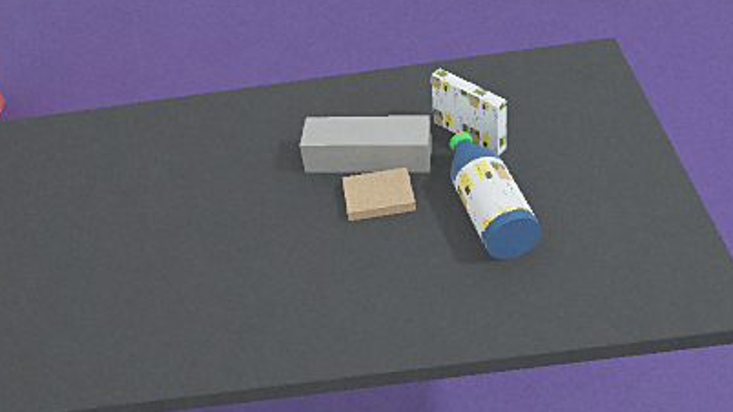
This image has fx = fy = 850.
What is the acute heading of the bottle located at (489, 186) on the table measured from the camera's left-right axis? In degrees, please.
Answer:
75
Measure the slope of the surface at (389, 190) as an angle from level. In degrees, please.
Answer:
0
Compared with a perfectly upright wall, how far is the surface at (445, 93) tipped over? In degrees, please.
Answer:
1
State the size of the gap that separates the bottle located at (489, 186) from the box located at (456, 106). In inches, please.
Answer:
0.9
